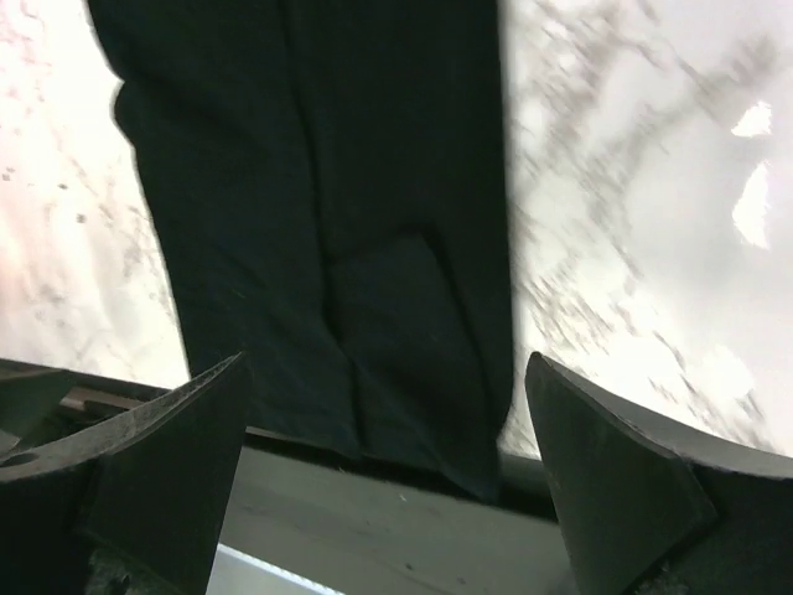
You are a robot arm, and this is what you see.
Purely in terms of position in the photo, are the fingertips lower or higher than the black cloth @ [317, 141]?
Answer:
lower
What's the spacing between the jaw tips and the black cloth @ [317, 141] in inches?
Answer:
about 4.8 in
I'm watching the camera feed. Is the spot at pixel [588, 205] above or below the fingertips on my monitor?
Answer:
above
